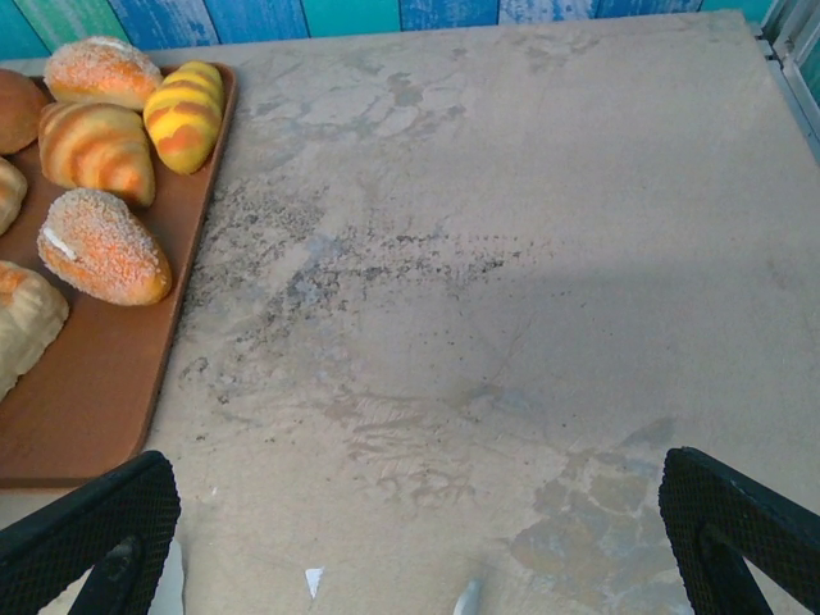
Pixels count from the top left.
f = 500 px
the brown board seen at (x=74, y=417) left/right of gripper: Left.
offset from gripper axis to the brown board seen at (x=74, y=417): 214mm left and 134mm down.
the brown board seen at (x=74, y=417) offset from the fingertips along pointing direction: 171mm.
